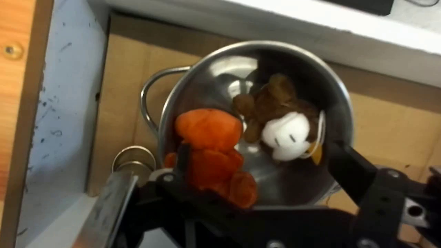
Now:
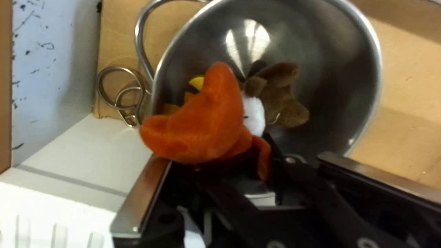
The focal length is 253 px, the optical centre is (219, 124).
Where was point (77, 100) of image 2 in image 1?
[74, 180]
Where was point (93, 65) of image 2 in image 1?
[89, 146]
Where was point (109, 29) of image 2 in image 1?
[106, 113]
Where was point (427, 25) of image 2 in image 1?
[364, 87]
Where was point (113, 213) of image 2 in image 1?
out of view
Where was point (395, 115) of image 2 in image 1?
hidden
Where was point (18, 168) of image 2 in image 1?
out of view
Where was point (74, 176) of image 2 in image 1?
out of view
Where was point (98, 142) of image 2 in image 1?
hidden
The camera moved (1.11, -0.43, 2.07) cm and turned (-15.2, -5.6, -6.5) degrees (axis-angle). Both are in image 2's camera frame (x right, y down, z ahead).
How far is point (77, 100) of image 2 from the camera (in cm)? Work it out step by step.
In image 1: (74, 180)
Lens distortion: small
Without the rotation = (74, 180) rotated by (15.2, 5.6, 6.5) degrees = (106, 97)
Disparity in x = 106 - 77 = 29 px
Pixels from centre = 106 - 219 = -113 px
Depth = (focal length * move right - pixels from centre * move ahead) / disparity = (253 * 1.11 - (-113) * 2.07) / 29 = (280.83 - (-233.91)) / 29 = 514.74 / 29 = 17.7 cm
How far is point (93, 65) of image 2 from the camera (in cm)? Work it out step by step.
In image 1: (89, 146)
Lens distortion: small
Without the rotation = (89, 146) rotated by (15.2, 5.6, 6.5) degrees = (119, 66)
Disparity in x = 119 - 93 = 26 px
Pixels from centre = 119 - 219 = -100 px
Depth = (focal length * move right - pixels from centre * move ahead) / disparity = (253 * 1.11 - (-100) * 2.07) / 26 = (280.83 - (-207)) / 26 = 487.83 / 26 = 18.8 cm
